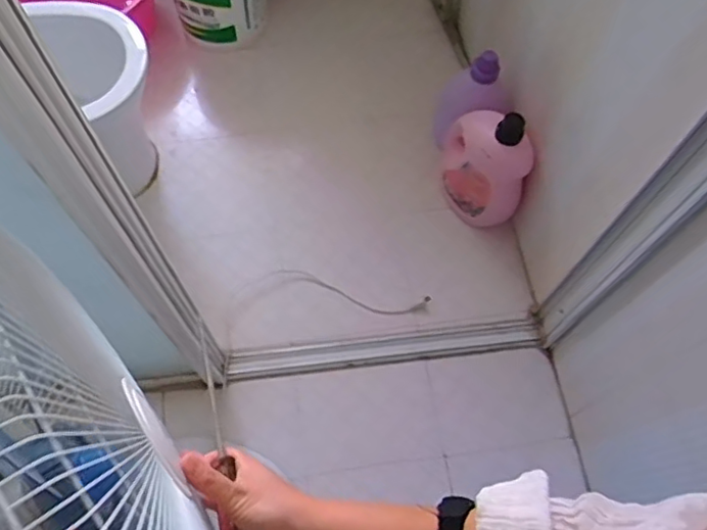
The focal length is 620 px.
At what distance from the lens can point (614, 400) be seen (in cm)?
121.2

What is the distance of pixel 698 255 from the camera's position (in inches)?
37.65

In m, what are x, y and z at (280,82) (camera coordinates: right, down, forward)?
(-0.223, -0.558, 1.882)

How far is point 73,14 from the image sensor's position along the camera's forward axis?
4.069ft

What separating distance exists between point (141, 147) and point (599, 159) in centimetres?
106.8

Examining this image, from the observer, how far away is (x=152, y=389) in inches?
54.29

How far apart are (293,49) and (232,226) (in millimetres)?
741

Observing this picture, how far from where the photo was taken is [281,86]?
6.188 ft

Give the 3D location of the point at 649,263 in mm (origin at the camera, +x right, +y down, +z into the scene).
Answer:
(527, -2, 1120)

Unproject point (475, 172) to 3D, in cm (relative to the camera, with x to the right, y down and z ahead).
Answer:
(28.0, -21.4, 143.0)

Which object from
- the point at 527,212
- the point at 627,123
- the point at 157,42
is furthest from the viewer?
the point at 157,42

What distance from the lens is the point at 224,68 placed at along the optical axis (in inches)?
73.89

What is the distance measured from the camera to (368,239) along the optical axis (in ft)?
5.02

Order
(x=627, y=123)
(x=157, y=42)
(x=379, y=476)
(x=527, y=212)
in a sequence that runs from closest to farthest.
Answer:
(x=627, y=123)
(x=379, y=476)
(x=527, y=212)
(x=157, y=42)

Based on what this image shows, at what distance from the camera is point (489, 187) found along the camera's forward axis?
1439 mm

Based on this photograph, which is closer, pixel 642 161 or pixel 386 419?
pixel 642 161

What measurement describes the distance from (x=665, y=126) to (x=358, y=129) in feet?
3.18

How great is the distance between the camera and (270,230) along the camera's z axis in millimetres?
1519

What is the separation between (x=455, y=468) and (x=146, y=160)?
1.05m

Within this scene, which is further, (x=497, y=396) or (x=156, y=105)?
(x=156, y=105)

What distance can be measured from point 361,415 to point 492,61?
2.711 ft

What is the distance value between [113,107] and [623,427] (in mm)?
1263

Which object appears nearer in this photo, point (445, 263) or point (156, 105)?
point (445, 263)
